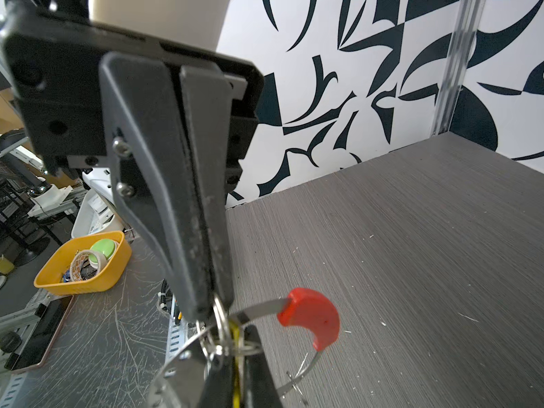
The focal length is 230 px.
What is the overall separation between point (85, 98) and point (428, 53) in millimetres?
833

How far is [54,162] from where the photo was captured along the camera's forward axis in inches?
3.60

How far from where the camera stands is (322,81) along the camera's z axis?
63.7 cm

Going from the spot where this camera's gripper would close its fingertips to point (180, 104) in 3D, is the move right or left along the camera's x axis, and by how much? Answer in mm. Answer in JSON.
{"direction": "left", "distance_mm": 17}

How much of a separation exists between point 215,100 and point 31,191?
1343 mm

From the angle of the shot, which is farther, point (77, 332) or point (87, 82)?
point (77, 332)

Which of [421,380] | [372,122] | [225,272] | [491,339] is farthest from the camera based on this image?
[372,122]

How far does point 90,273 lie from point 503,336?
0.83 meters

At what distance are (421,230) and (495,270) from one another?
11.7 centimetres

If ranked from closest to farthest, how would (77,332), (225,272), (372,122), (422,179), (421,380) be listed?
(225,272)
(421,380)
(77,332)
(422,179)
(372,122)

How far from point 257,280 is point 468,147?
643 mm

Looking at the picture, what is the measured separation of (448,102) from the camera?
2.452ft

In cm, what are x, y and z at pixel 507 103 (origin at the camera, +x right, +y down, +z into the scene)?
(54.1, -22.0, 63.2)

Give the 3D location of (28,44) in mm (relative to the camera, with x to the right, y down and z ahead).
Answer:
(-71, -44, 57)

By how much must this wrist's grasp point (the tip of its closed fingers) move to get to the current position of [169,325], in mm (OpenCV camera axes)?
(-202, 188, 359)

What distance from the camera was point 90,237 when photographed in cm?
61.5

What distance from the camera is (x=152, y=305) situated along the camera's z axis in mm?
491

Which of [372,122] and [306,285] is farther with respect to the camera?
[372,122]

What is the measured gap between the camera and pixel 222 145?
79 mm

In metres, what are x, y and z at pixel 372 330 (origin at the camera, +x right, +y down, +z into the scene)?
(0.160, 0.193, 0.400)

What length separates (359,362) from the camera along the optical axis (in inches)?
14.59

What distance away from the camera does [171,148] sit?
0.07 meters

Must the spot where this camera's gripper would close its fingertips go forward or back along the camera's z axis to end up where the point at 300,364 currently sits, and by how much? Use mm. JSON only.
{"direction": "forward", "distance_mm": 283}

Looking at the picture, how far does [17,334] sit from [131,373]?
386 millimetres

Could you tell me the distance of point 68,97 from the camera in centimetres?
7.1

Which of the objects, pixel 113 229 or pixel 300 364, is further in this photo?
pixel 113 229

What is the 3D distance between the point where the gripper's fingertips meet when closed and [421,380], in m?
0.38
